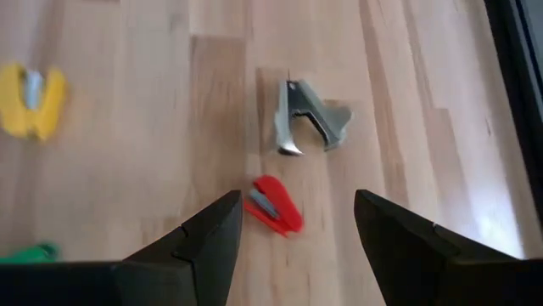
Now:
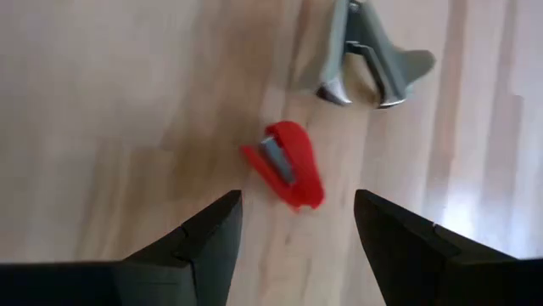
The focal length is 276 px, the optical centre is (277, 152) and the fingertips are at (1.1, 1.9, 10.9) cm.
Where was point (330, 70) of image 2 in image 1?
[283, 133]
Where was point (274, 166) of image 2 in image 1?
[262, 208]
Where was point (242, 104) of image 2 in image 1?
[232, 170]
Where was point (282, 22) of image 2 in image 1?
[247, 107]
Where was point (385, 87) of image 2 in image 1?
[326, 135]
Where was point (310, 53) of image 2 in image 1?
[270, 124]
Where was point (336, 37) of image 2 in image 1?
[283, 109]
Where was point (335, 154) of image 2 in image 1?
[307, 190]
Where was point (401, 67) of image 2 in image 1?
[332, 119]
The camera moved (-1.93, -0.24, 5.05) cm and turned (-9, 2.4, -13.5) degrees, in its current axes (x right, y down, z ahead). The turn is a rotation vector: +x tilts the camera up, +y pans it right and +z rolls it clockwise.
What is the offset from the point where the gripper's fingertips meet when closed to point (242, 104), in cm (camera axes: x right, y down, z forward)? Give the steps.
In image 1: (232, 170)
Lens distortion: small
Corrected for the turn = (232, 170) rotated by (9, -2.4, 13.5) degrees = (222, 114)
Disparity in x = 222 − 242 = -20 px
Pixels from centre = 222 − 277 = -55 px
Depth = (focal length × move right − pixels from centre × move ahead) / disparity = (276 × (-1.93) − (-55) × 5.05) / (-20) = (-532.68 − (-277.75)) / (-20) = -254.93 / (-20) = 12.7 cm
Right of the camera = (x − centre x) × depth / focal length = (242 − 277) × 12.7 / 276 = -1.6 cm
Down from the camera = (y − centre y) × depth / focal length = (104 − 152) × 12.7 / 276 = -2.2 cm
Offset = (right, down, depth) − fingertips = (-1.6, -2.2, 12.7) − (1.1, 1.9, 10.9) = (-2.7, -4.1, 1.8) cm
Between the fingers? no
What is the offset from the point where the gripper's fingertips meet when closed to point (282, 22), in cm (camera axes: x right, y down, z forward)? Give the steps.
In image 1: (247, 107)
Lens distortion: small
Corrected for the turn = (247, 107) rotated by (9, -2.4, 13.5) degrees = (251, 53)
Disparity in x = 251 − 282 = -31 px
Pixels from centre = 251 − 277 = -26 px
Depth = (focal length × move right − pixels from centre × move ahead) / disparity = (276 × (-1.93) − (-26) × 5.05) / (-31) = (-532.68 − (-131.3)) / (-31) = -401.38 / (-31) = 12.9 cm
Right of the camera = (x − centre x) × depth / focal length = (282 − 277) × 12.9 / 276 = 0.2 cm
Down from the camera = (y − centre y) × depth / focal length = (22 − 152) × 12.9 / 276 = -6.1 cm
Offset = (right, down, depth) − fingertips = (0.2, -6.1, 12.9) − (1.1, 1.9, 10.9) = (-0.9, -8.0, 2.0) cm
Between the fingers? no
